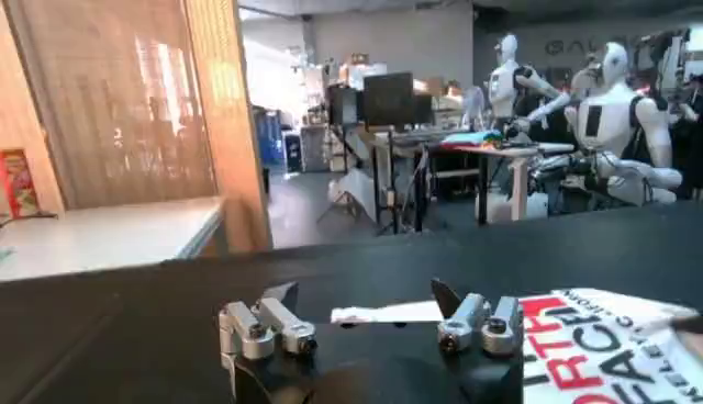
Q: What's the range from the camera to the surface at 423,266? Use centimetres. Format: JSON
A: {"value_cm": 54.5}
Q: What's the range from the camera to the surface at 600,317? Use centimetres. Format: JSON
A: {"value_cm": 33.8}
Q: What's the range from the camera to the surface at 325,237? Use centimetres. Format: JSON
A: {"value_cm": 330.1}
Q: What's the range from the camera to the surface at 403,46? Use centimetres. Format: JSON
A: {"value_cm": 598.2}
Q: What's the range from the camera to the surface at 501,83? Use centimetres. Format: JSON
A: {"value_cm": 301.6}
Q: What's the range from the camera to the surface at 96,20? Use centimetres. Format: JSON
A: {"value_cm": 119.0}
